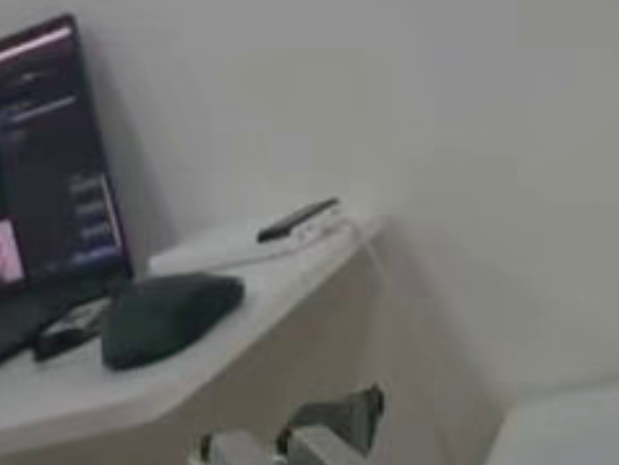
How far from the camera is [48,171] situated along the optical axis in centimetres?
90.9

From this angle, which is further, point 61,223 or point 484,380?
point 61,223

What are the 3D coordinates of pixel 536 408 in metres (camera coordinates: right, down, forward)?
(0.199, 0.156, 0.742)

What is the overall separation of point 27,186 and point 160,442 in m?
0.299

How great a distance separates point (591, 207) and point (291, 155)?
11.13 inches

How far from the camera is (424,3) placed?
2.364ft

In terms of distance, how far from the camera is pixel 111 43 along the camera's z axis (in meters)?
0.875

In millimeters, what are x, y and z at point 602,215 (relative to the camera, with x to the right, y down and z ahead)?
(245, -14, 696)

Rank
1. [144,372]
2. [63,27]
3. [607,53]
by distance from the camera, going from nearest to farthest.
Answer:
[144,372], [607,53], [63,27]

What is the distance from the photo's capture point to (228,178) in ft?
2.815

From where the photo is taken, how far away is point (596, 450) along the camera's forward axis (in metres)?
0.640

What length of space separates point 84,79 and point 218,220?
180 millimetres

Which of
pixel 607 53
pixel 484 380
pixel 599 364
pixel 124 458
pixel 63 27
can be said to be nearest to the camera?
pixel 607 53

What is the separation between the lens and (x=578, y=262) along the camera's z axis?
28.22 inches

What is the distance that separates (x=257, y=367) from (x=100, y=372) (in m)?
0.343

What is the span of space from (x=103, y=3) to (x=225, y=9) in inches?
5.13

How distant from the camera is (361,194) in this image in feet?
2.611

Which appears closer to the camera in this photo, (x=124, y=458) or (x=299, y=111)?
(x=299, y=111)

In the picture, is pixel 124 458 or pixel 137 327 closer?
pixel 137 327

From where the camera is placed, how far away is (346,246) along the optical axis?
2.336 feet

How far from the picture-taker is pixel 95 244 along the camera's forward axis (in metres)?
0.892

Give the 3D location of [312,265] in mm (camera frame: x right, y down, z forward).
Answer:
(5, 24, 665)

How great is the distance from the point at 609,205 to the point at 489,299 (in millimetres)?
143
